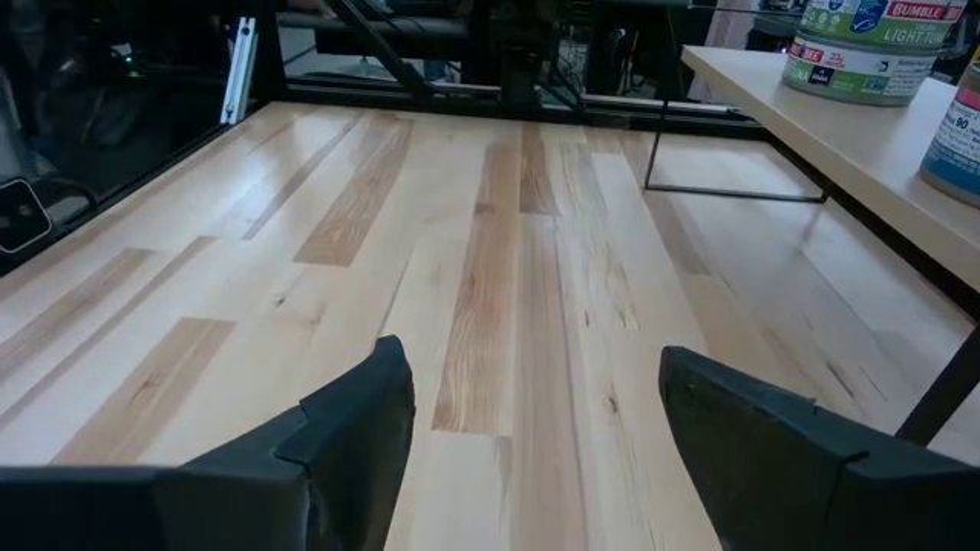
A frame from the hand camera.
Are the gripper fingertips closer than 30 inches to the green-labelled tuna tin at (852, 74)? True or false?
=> True.
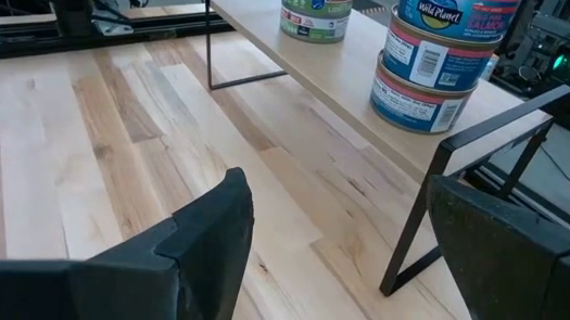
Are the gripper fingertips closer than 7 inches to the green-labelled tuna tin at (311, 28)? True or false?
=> False.
